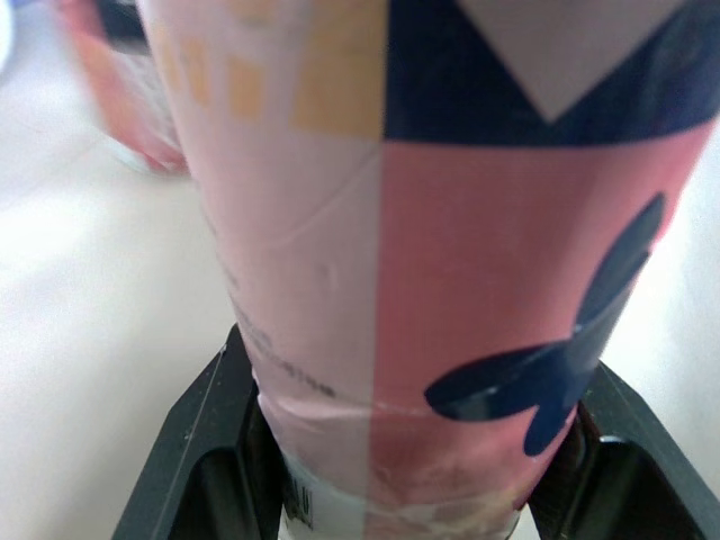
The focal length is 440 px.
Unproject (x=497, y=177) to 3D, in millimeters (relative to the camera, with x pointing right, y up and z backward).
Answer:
(14, 9, -44)

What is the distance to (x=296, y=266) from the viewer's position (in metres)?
0.053

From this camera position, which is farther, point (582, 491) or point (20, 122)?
point (20, 122)

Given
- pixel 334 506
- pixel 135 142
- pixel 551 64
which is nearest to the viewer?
pixel 551 64

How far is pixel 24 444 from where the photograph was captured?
0.362 feet

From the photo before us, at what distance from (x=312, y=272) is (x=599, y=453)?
0.047m

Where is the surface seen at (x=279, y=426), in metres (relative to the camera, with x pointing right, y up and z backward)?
(-0.011, -0.022, -0.061)

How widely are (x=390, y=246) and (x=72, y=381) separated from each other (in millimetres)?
115

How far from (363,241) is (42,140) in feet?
0.670

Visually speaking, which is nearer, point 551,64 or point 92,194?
point 551,64

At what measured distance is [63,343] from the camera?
129 millimetres

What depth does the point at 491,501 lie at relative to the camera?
6.1 cm

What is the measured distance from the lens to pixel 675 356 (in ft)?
0.458

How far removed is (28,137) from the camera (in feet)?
0.622

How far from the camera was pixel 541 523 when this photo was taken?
0.219 feet

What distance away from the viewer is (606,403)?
6.5 cm

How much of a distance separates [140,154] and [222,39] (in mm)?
152

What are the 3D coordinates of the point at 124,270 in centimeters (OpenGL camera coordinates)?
(-7.9, 0.0, -14.7)

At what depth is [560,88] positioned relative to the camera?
0.135 ft

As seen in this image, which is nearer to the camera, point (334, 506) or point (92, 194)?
point (334, 506)

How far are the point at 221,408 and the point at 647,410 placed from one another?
62 millimetres

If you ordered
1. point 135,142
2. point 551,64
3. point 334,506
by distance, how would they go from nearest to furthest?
point 551,64
point 334,506
point 135,142

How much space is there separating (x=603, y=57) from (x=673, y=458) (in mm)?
52
